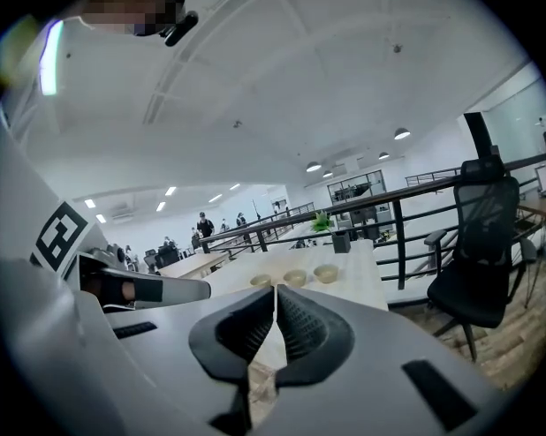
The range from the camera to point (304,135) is 3.79 m.
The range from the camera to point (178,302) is 0.11 m.
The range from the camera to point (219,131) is 2.62 m.
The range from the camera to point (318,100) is 2.51 m.
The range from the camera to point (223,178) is 3.07 m.
